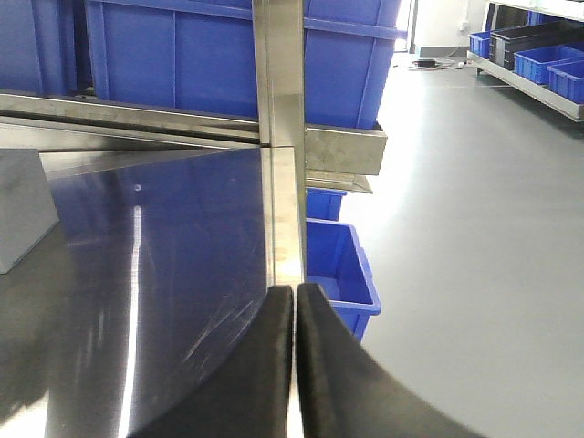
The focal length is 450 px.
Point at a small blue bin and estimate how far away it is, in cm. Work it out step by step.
Location: (339, 275)
Edge pixels: (321, 220), (361, 340)
Size in pixels = √((361 − 321)² + (340 − 220)²) = 126 px
Physical size ≈ 33.4 cm
Distance = focal length × physical size / size in pixels = 450 × 33.4 / 126 = 119.3 cm
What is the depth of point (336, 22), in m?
0.66
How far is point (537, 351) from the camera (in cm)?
131.6
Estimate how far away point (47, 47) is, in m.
0.68
